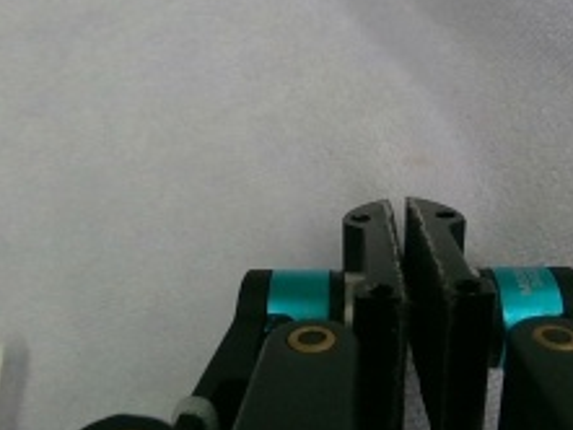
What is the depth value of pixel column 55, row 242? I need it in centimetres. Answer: around 15.6 centimetres
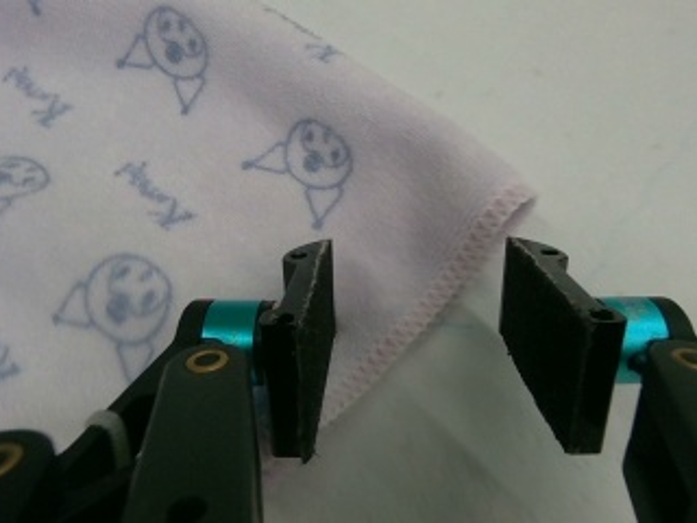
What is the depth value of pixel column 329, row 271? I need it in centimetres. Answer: around 9.7 centimetres
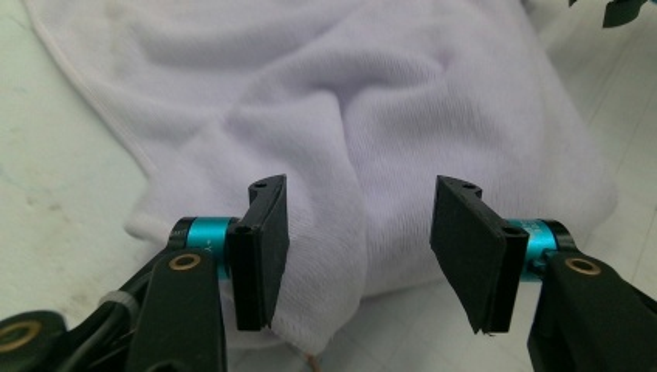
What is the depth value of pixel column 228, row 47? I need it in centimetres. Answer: around 22.0 centimetres
